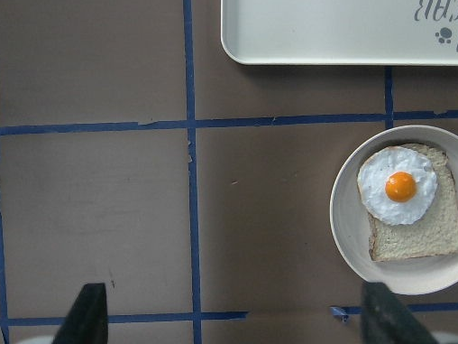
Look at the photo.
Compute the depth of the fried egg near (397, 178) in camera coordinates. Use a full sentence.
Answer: Measured from the camera, the fried egg near (397, 178) is 47.8 centimeters away.
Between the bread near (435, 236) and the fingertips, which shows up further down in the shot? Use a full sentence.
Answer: The fingertips are further down in the shot.
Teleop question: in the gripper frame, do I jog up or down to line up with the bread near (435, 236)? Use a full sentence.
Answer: For pointing at the bread near (435, 236), the required vertical shift in gripper coordinates is down.
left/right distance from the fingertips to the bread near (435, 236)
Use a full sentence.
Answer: The left-right offset of the bread near (435, 236) with respect to the end effector is 26.9 centimeters to the right.
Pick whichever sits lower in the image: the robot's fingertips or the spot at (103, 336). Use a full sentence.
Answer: In the image, the spot at (103, 336) appears lower than the robot's fingertips.
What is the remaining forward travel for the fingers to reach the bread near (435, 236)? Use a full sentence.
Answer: The bread near (435, 236) lies ahead of the gripper tips, along the gripper axis, by 32.7 centimeters.
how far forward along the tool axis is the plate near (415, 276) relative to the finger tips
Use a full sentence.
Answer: The approach-axis offset between the TCP and the plate near (415, 276) is 33.1 centimeters.
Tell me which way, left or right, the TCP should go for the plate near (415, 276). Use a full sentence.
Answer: The plate near (415, 276) lies to the gripper's right.
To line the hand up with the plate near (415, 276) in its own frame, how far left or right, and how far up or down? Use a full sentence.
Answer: In the gripper's own frame, pointing the fingers straight at the plate near (415, 276) calls for a shift of 25.0 centimeters to the right and 14.0 centimeters down.
